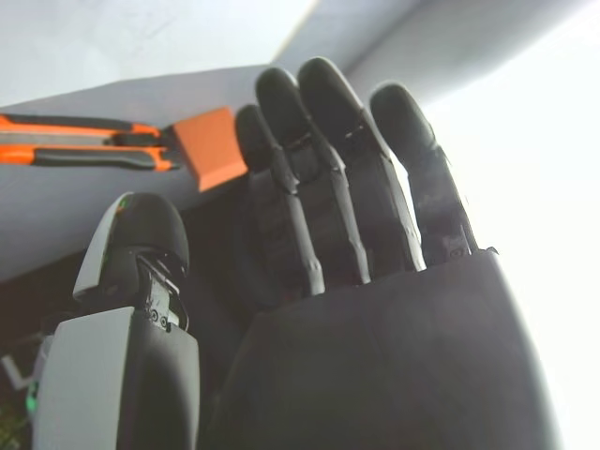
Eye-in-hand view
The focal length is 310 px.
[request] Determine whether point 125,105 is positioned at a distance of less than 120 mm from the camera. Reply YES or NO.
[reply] NO
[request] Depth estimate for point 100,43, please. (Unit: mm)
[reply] 168 mm
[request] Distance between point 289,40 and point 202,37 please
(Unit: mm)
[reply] 88 mm
